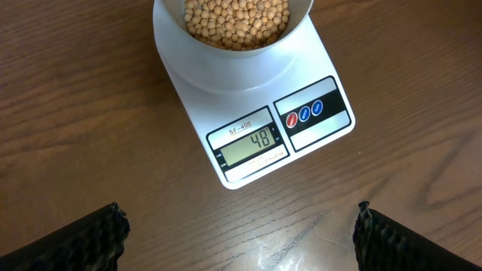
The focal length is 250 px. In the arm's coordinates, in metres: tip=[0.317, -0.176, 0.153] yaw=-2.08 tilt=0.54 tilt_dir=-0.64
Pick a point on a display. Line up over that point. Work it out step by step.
Display: pixel (257, 141)
Where the gripper would land: (230, 182)
Gap right in the picture ≈ 0.025 m
Gap up in the picture ≈ 0.039 m
Picture right, in the arm's axes = (cos(yaw), sin(yaw)) = (cos(-2.08), sin(-2.08)) = (-0.487, -0.873)
Picture up, in the arm's axes = (-sin(yaw), cos(yaw)) = (0.873, -0.487)
Move = gap right × picture right + gap up × picture up = 0.025 × (-0.487, -0.873) + 0.039 × (0.873, -0.487) = (0.022, -0.041) m
Target = tip + move = (0.317, -0.176) + (0.022, -0.041) = (0.339, -0.217) m
Length of the move = √(0.022² + (-0.041)²) = 0.047 m
Lined up before the move (within 0.02 m)? 0.047 ≥ 0.02, so no
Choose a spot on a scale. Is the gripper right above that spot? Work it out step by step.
Scale: pixel (265, 101)
Where the gripper would land: (230, 182)
Gap right in the picture ≈ 0.033 m
Gap up in the picture ≈ 0.079 m
Picture right, in the arm's axes = (cos(yaw), sin(yaw)) = (cos(-2.08), sin(-2.08)) = (-0.487, -0.873)
Picture up, in the arm's axes = (-sin(yaw), cos(yaw)) = (0.873, -0.487)
Move = gap right × picture right + gap up × picture up = 0.033 × (-0.487, -0.873) + 0.079 × (0.873, -0.487) = (0.053, -0.067) m
Target = tip + move = (0.317, -0.176) + (0.053, -0.067) = (0.370, -0.243) m
Length of the move = √(0.053² + (-0.067)²) = 0.085 m
Lined up (within 0.02 m)? 0.085 ≥ 0.02, so no
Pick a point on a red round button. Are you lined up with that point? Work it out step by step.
Red round button: pixel (291, 119)
Where the gripper would land: (230, 182)
Gap right in the picture ≈ 0.059 m
Gap up in the picture ≈ 0.062 m
Picture right, in the arm's axes = (cos(yaw), sin(yaw)) = (cos(-2.08), sin(-2.08)) = (-0.487, -0.873)
Picture up, in the arm's axes = (-sin(yaw), cos(yaw)) = (0.873, -0.487)
Move = gap right × picture right + gap up × picture up = 0.059 × (-0.487, -0.873) + 0.062 × (0.873, -0.487) = (0.025, -0.082) m
Target = tip + move = (0.317, -0.176) + (0.025, -0.082) = (0.342, -0.258) m
Length of the move = √(0.025² + (-0.082)²) = 0.086 m
Lined up (within 0.02 m)? 0.086 ≥ 0.02, so no
